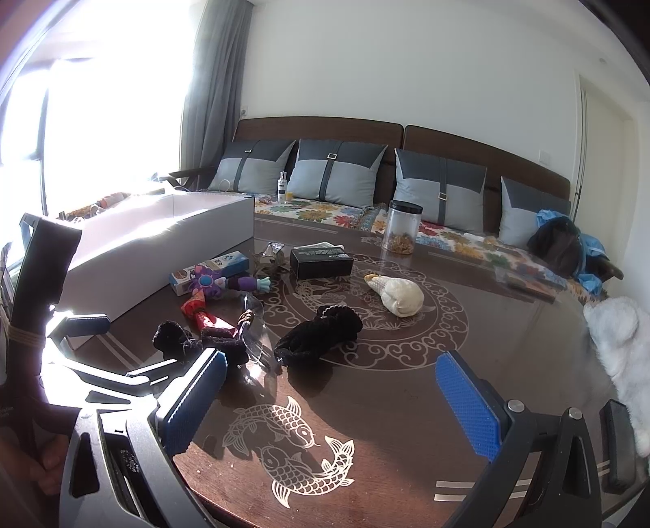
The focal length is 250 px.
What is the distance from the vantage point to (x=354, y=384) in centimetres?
24.0

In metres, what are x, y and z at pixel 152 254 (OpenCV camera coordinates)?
(-0.272, -0.037, 0.316)

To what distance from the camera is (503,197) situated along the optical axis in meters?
1.214

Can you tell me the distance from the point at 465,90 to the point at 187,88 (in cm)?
203.6

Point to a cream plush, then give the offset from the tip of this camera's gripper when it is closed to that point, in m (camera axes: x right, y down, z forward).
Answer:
(398,296), offset (0.096, -0.011, 0.213)

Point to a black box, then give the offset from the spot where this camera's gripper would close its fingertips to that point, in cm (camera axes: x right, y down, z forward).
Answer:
[320,262], offset (-1.6, -6.4, 29.4)

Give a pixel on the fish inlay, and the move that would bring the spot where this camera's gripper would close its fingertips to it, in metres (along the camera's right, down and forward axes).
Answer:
(295,440), offset (-0.030, 0.099, 0.048)

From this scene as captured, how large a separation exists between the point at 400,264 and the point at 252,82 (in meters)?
2.070

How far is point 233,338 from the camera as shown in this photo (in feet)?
0.806

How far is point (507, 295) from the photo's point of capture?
1.484 feet

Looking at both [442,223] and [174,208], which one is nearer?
[174,208]

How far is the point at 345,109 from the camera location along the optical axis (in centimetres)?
145.0

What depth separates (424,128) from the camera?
1302 millimetres

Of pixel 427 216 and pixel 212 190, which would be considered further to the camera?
pixel 212 190

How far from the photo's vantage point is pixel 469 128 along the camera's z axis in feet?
4.030

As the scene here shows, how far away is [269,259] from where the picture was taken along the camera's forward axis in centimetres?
39.7

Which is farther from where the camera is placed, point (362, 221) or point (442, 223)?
point (442, 223)

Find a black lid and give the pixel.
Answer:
[406,206]

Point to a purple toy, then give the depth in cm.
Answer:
(219, 282), 34.3 cm

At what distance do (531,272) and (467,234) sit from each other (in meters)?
0.441

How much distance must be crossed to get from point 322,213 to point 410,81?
1.168m

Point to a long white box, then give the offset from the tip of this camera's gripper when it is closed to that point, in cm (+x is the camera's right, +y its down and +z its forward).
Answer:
(162, 227), offset (-26.3, -11.7, 19.4)

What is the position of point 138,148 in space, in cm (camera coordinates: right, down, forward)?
(-155.3, -105.6, 138.0)
